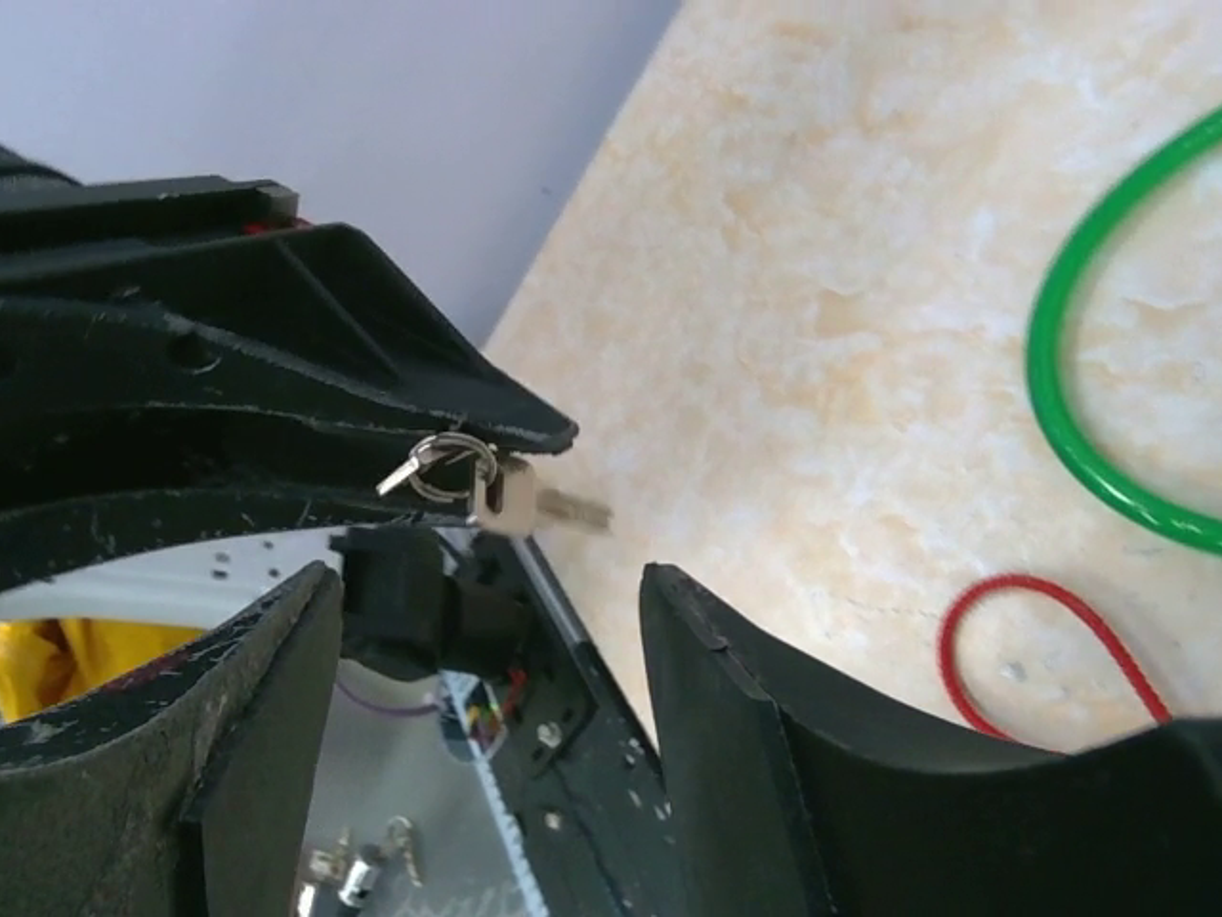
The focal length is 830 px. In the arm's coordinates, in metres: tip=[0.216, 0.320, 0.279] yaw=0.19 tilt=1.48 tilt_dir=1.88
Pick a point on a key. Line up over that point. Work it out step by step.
Key: at (518, 505)
Going straight down, the gripper lands at: (1096, 767)
Gap right in the picture ≈ -0.016 m
Gap up in the picture ≈ 0.029 m
Picture right, in the arm's axes = (cos(yaw), sin(yaw)) = (cos(0.19), sin(0.19)) = (0.982, 0.189)
Picture up, in the arm's axes = (-sin(yaw), cos(yaw)) = (-0.189, 0.982)
Move = gap right × picture right + gap up × picture up = -0.016 × (0.982, 0.189) + 0.029 × (-0.189, 0.982) = (-0.021, 0.025) m
Goal = tip + move = (0.216, 0.320) + (-0.021, 0.025) = (0.195, 0.345) m
Distance to move = √((-0.021)² + 0.025²) = 0.033 m
Already lined up (within 0.02 m)? 0.033 ≥ 0.02, so no
